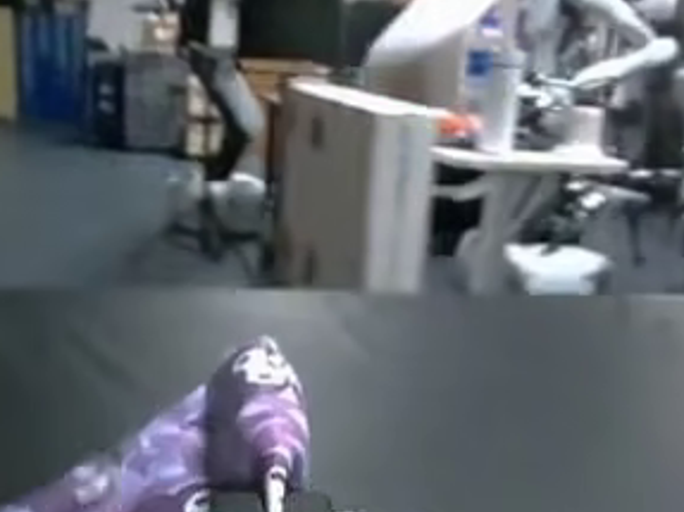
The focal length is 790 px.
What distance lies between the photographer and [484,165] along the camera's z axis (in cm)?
150.6

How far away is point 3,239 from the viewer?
11.761 feet

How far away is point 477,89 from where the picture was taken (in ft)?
5.39

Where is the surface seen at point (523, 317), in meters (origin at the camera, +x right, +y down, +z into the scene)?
(0.146, 0.053, 0.669)

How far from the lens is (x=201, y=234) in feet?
11.95

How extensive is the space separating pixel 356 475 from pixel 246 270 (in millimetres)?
3052

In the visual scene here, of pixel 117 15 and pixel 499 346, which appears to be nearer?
pixel 499 346

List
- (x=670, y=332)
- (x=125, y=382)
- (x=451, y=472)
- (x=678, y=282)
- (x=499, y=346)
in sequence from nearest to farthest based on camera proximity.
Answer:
(x=451, y=472) < (x=125, y=382) < (x=499, y=346) < (x=670, y=332) < (x=678, y=282)

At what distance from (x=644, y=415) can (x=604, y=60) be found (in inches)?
102.30

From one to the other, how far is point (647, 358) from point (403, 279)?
87.0 cm

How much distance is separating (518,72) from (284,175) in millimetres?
696

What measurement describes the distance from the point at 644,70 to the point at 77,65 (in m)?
5.92

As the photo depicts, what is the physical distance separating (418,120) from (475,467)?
3.376 ft

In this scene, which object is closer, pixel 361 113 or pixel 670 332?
pixel 670 332

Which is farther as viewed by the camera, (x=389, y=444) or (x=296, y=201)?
(x=296, y=201)

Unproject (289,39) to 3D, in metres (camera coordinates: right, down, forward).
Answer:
(-0.157, -0.610, 2.270)

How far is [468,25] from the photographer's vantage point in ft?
8.23

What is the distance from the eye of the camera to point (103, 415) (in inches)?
17.22

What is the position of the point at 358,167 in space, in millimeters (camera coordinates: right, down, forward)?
(25, -158, 1464)

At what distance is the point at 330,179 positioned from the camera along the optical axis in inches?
64.87

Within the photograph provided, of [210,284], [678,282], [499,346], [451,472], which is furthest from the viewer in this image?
[678,282]

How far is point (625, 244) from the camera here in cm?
425.1

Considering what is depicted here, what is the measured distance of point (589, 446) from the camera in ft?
1.53
